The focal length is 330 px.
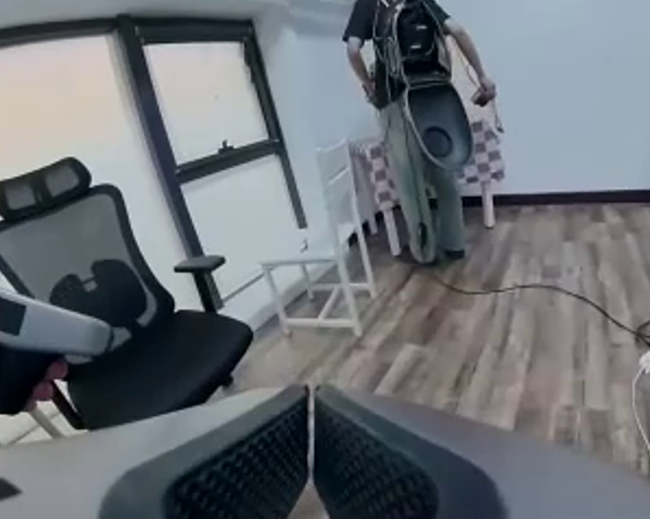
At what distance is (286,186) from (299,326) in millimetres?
1091

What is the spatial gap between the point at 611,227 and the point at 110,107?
2.93 metres

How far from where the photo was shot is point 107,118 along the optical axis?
1.35 metres

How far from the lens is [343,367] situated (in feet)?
4.44

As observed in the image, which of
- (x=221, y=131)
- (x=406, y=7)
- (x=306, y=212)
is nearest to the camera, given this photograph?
(x=406, y=7)

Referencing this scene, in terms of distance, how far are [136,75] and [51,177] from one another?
759 millimetres

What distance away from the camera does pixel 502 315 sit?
4.492 ft

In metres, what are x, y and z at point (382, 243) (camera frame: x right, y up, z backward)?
(0.434, 0.121, -2.453)

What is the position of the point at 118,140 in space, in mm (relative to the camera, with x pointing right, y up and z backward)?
(-1027, 580, -1414)

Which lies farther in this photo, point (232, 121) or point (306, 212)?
point (306, 212)

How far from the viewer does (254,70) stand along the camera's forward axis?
2.00 metres

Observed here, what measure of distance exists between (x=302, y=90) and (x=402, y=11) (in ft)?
2.92

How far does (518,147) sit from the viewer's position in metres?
2.20

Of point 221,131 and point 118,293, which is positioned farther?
point 221,131

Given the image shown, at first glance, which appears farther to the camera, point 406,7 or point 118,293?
point 406,7

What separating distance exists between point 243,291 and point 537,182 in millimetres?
2289

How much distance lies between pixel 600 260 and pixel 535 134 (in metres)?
1.12

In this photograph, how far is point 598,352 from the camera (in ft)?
3.27

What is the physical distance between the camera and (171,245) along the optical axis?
5.518 ft

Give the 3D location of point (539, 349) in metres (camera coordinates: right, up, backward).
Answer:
(0.809, -0.352, -1.117)

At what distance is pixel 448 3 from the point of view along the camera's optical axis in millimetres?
1956

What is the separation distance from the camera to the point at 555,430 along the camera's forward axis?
2.681ft

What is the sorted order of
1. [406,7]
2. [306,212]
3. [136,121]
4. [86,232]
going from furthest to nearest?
[306,212] → [136,121] → [406,7] → [86,232]
